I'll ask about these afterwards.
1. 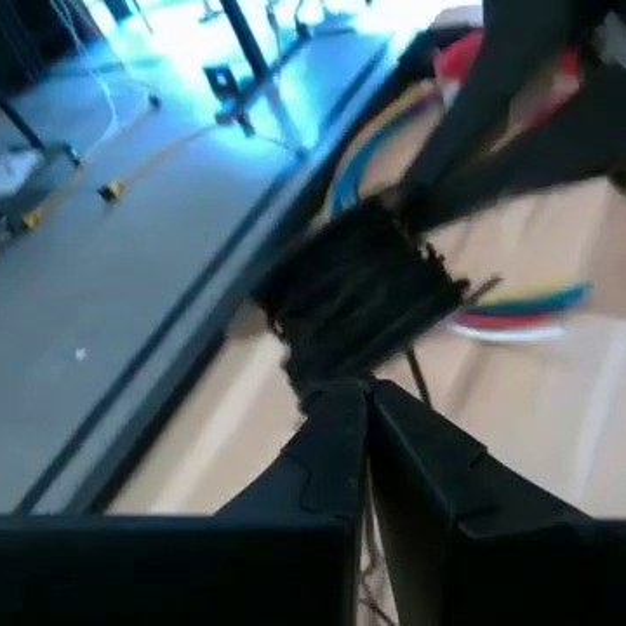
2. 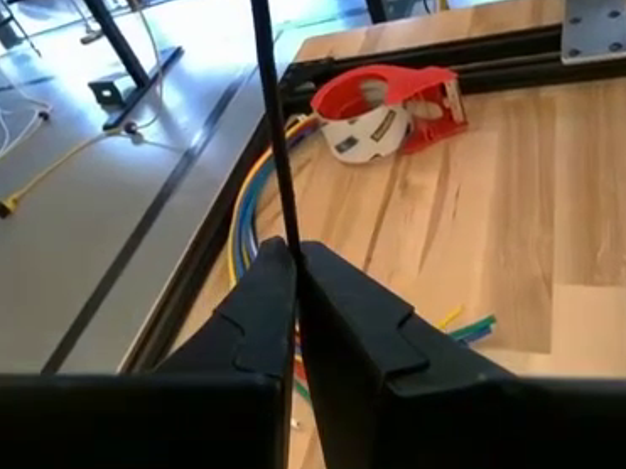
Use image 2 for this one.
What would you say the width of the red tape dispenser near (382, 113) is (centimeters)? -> I'd say 8.4 cm.
